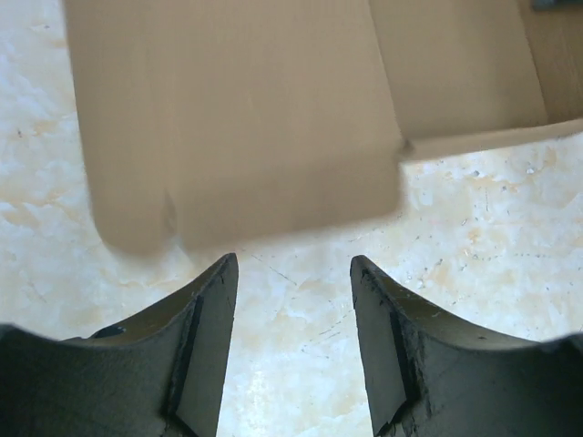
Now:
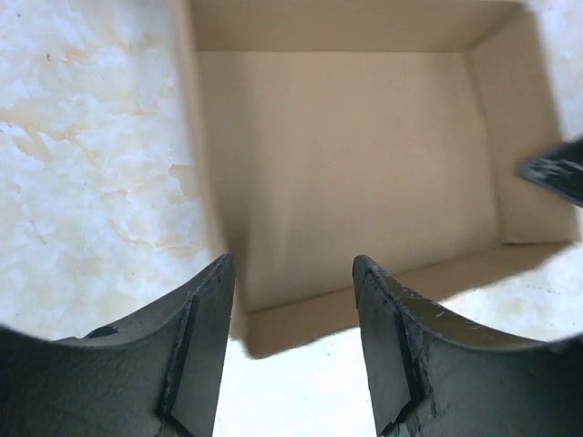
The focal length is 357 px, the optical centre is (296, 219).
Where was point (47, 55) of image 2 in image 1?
[19, 132]
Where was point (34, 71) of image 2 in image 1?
[9, 149]
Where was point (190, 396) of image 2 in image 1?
on the gripper
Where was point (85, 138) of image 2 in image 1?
[64, 200]
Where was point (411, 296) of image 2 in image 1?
on the gripper
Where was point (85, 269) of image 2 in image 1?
[85, 318]
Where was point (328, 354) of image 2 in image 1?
[327, 357]
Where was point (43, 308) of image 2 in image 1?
hidden
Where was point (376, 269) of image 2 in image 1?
on the gripper
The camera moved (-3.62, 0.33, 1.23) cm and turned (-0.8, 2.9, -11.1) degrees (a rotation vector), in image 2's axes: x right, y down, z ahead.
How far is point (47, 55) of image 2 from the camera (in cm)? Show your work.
In image 1: (19, 132)
Lens distortion: small
With the camera's turn undone = (19, 132) rotated by (0.8, -2.9, 11.1) degrees = (11, 67)
Parallax in x = 11 - 47 = -36 px
Pixels from centre = 11 - 296 = -285 px
Depth = (focal length * move right - pixels from centre * move ahead) / parallax = (357 * (-3.62) - (-285) * 1.23) / (-36) = (-1292.34 - (-350.55)) / (-36) = -941.79 / (-36) = 26.2 cm
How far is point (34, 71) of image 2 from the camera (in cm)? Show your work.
In image 1: (9, 149)
Lens distortion: small
With the camera's turn undone = (9, 149) rotated by (0.8, -2.9, 11.1) degrees = (-3, 82)
Parallax in x = -3 - 34 = -37 px
Pixels from centre = -3 - 296 = -299 px
Depth = (focal length * move right - pixels from centre * move ahead) / parallax = (357 * (-3.62) - (-299) * 1.23) / (-37) = (-1292.34 - (-367.77)) / (-37) = -924.57 / (-37) = 25.0 cm
